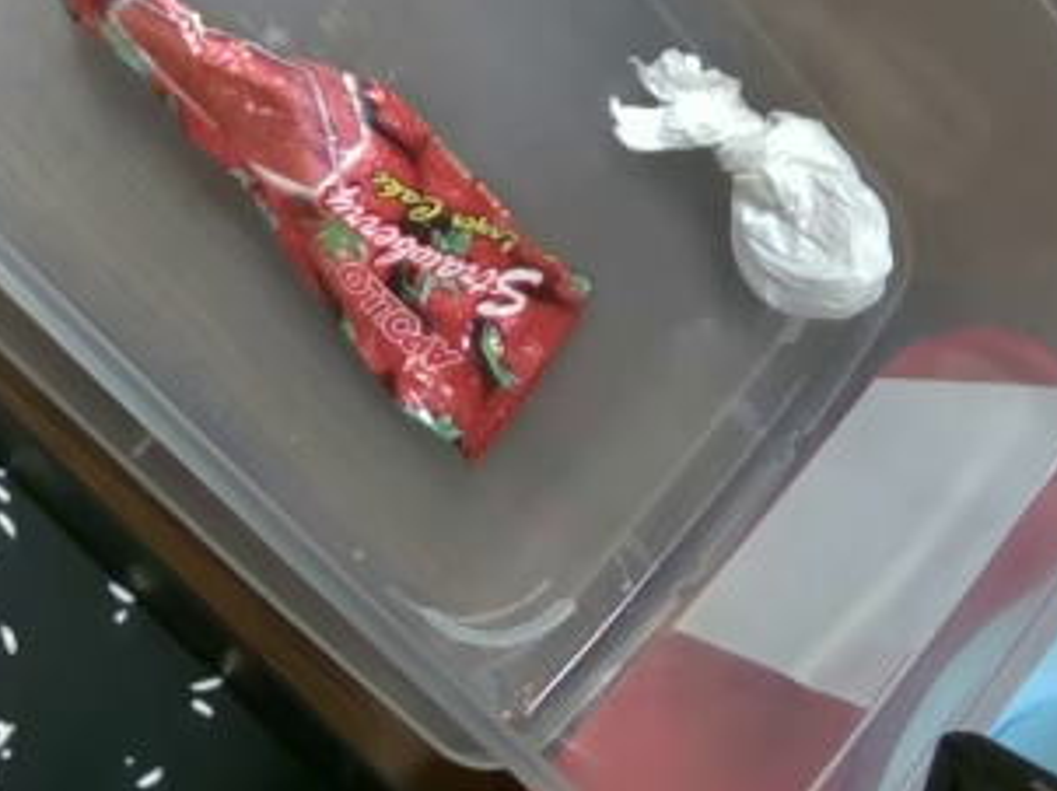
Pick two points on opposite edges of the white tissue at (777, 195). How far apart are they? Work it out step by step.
Physical size: about 7.9 cm
Endpoints: (657, 60), (873, 303)
Size in the image = sqrt((873 - 657)^2 + (303 - 60)^2) = 325 px
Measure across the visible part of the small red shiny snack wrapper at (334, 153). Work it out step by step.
Physical size: about 4.1 cm
Endpoints: (269, 220), (394, 92)
Size in the image = sqrt((394 - 269)^2 + (220 - 92)^2) = 179 px
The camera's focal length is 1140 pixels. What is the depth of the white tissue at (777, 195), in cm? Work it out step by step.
Distance from the camera = focal length * physical size / size in the image = 1140 * 7.9 / 325 = 27.7 cm
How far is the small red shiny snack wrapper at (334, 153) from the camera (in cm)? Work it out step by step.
Distance from the camera = focal length * physical size / size in the image = 1140 * 4.1 / 179 = 26.1 cm
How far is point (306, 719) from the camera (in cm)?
25.1
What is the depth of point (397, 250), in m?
0.257
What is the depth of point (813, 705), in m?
0.210
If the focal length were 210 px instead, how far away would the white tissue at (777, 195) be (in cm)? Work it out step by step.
Distance from the camera = focal length * physical size / size in the image = 210 * 7.9 / 325 = 5.1 cm
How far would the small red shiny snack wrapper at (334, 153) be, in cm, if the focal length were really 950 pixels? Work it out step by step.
Distance from the camera = focal length * physical size / size in the image = 950 * 4.1 / 179 = 21.8 cm
